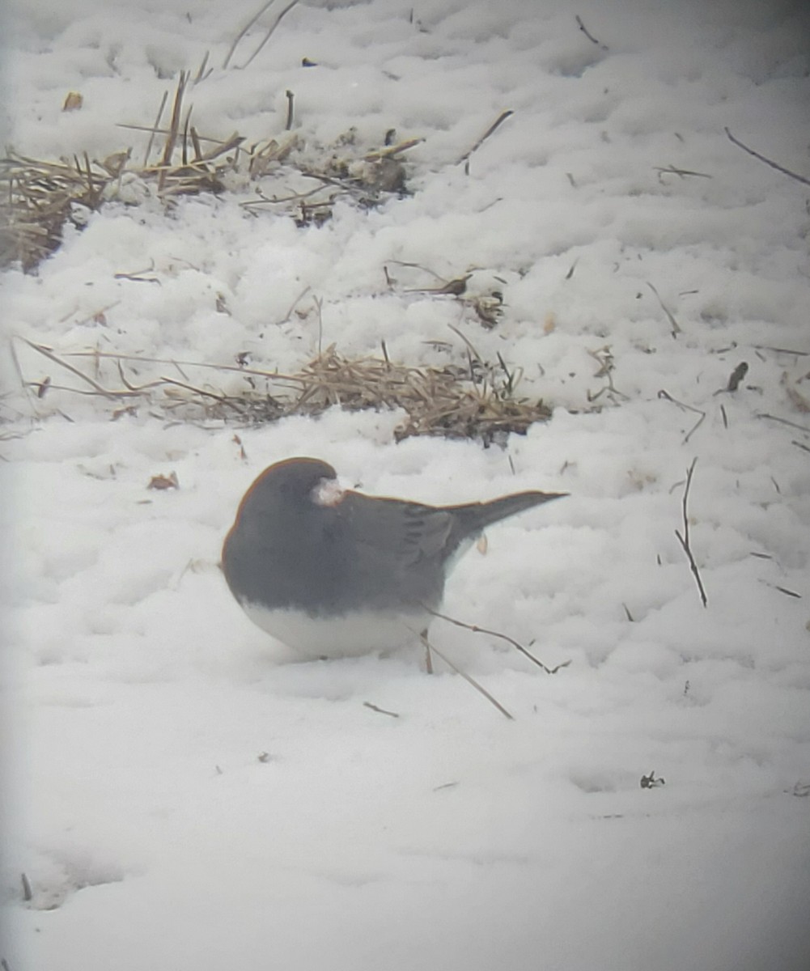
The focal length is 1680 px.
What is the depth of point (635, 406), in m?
0.735
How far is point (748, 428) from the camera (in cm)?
71.0
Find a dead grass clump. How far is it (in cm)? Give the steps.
Position in the image: (311, 392)
Edge pixels: (23, 375), (548, 411)
Apparent span = √((548 − 23)² + (411 − 375)²) = 526 px
Physical span ≈ 23.4 cm
Distance from the camera = focal length × physical span ÷ apparent span = 1680 × 23.4 ÷ 526 = 74.7 cm
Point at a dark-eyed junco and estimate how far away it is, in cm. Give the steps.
Position in the image: (345, 557)
Edge pixels: (222, 569), (563, 493)
Apparent span = √((563 − 222)² + (569 − 493)²) = 349 px
Physical span ≈ 12.3 cm
Distance from the camera = focal length × physical span ÷ apparent span = 1680 × 12.3 ÷ 349 = 59.2 cm
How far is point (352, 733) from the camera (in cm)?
53.9
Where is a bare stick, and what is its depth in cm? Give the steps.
Position in the image: (684, 535)
Edge pixels: (693, 460), (704, 605)
Apparent span = √((704 − 693)² + (605 − 460)²) = 145 px
Physical span ≈ 5.5 cm
Distance from the camera = focal length × physical span ÷ apparent span = 1680 × 5.5 ÷ 145 = 63.7 cm
